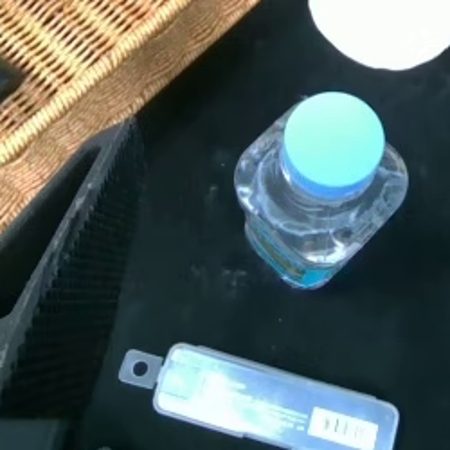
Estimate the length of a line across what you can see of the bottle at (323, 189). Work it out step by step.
Real span ≈ 5.5 cm
Endpoints: (265, 131), (371, 237)
Apparent span = √((371 − 265)² + (237 − 131)²) = 150 px
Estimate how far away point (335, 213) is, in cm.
20.1
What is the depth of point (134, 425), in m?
0.294
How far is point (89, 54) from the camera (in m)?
0.339
